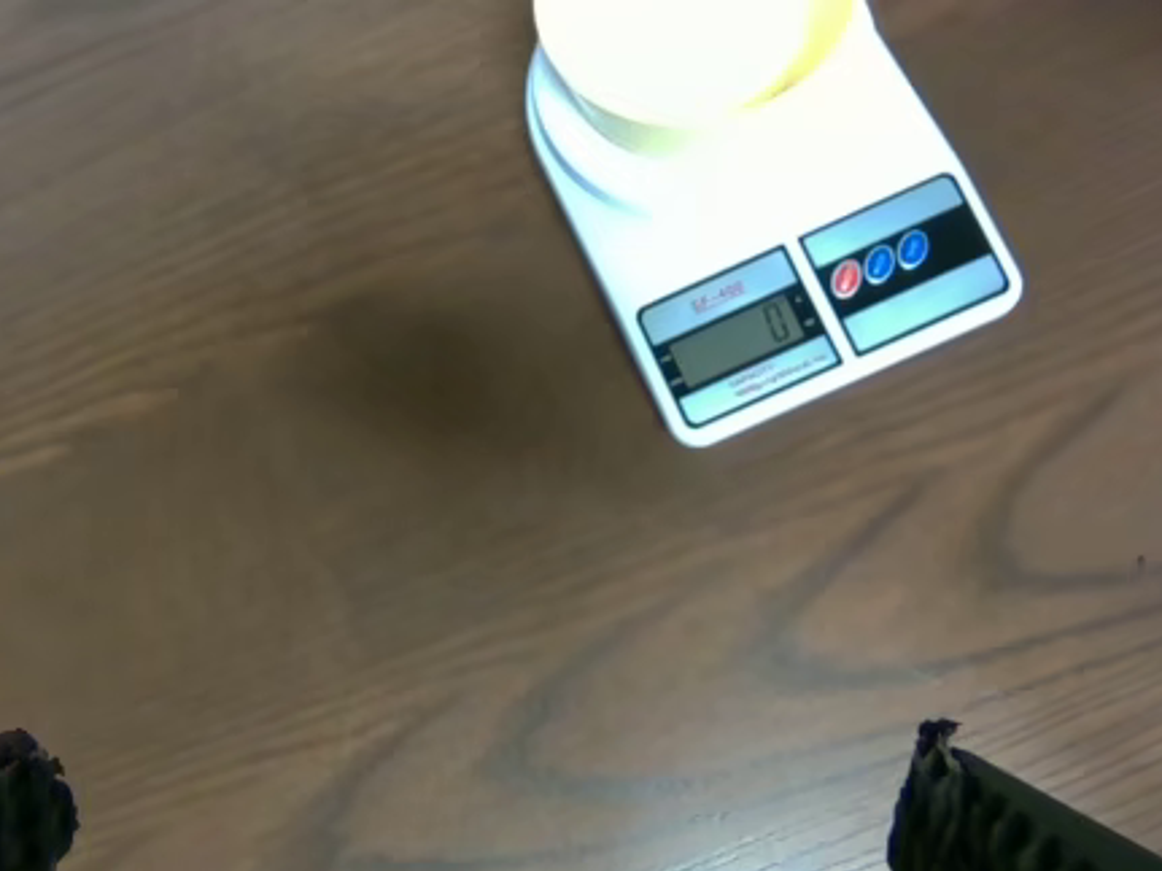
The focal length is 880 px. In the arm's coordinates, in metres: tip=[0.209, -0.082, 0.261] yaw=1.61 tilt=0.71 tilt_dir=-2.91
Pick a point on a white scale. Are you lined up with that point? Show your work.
White scale: at (793, 246)
Spot straight below the gripper: (589, 724)
Gap right in the picture ≈ 0.089 m
Gap up in the picture ≈ 0.192 m
Picture right, in the arm's axes = (cos(yaw), sin(yaw)) = (cos(1.61), sin(1.61)) = (-0.039, 0.999)
Picture up, in the arm's axes = (-sin(yaw), cos(yaw)) = (-0.999, -0.039)
Move = gap right × picture right + gap up × picture up = 0.089 × (-0.039, 0.999) + 0.192 × (-0.999, -0.039) = (-0.195, 0.081) m
Target = tip + move = (0.209, -0.082) + (-0.195, 0.081) = (0.014, -0.001) m
Length of the move = √((-0.195)² + 0.081²) = 0.211 m
Lined up (within 0.02 m)? 0.211 ≥ 0.02, so no
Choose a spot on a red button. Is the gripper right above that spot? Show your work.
Red button: at (847, 273)
Spot straight below the gripper: (589, 724)
Gap right in the picture ≈ 0.109 m
Gap up in the picture ≈ 0.179 m
Picture right, in the arm's axes = (cos(yaw), sin(yaw)) = (cos(1.61), sin(1.61)) = (-0.039, 0.999)
Picture up, in the arm's axes = (-sin(yaw), cos(yaw)) = (-0.999, -0.039)
Move = gap right × picture right + gap up × picture up = 0.109 × (-0.039, 0.999) + 0.179 × (-0.999, -0.039) = (-0.183, 0.102) m
Target = tip + move = (0.209, -0.082) + (-0.183, 0.102) = (0.026, 0.020) m
Length of the move = √((-0.183)² + 0.102²) = 0.210 m
Lined up (within 0.02 m)? 0.210 ≥ 0.02, so no
